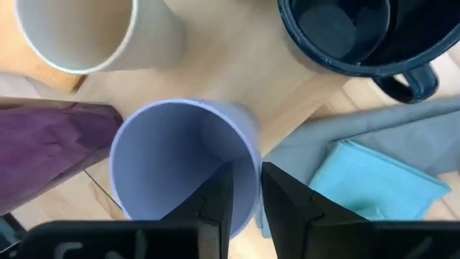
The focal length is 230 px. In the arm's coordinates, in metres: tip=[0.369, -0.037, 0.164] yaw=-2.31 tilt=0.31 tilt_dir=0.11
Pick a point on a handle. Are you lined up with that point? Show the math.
Handle: pixel (420, 76)
Spot straight below the gripper: (268, 130)
Offset right in the image ≈ 0.092 m
Offset up in the image ≈ 0.046 m
Image right, in the arm's axes = (cos(yaw), sin(yaw)) = (cos(-2.31), sin(-2.31)) = (-0.674, -0.739)
Image up, in the arm's axes = (-sin(yaw), cos(yaw)) = (0.739, -0.674)
Move = offset right * image right + offset up * image up = 0.092 * (-0.674, -0.739) + 0.046 * (0.739, -0.674) = (-0.028, -0.099) m
Target = tip + move = (0.369, -0.037) + (-0.028, -0.099) = (0.341, -0.136) m
Distance to move = sqrt((-0.028)^2 + (-0.099)^2) = 0.103 m
Lined up (within 0.02 m)? 0.103 >= 0.02, so no
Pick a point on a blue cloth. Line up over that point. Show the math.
Blue cloth: pixel (371, 183)
Spot straight below the gripper: (268, 130)
Offset right in the image ≈ 0.108 m
Offset up in the image ≈ -0.057 m
Image right, in the arm's axes = (cos(yaw), sin(yaw)) = (cos(-2.31), sin(-2.31)) = (-0.674, -0.739)
Image up, in the arm's axes = (-sin(yaw), cos(yaw)) = (0.739, -0.674)
Move = offset right * image right + offset up * image up = 0.108 * (-0.674, -0.739) + (-0.057) * (0.739, -0.674) = (-0.115, -0.041) m
Target = tip + move = (0.369, -0.037) + (-0.115, -0.041) = (0.254, -0.078) m
Distance to move = sqrt((-0.115)^2 + (-0.041)^2) = 0.122 m
Lined up already (within 0.02 m)? 0.122 >= 0.02, so no
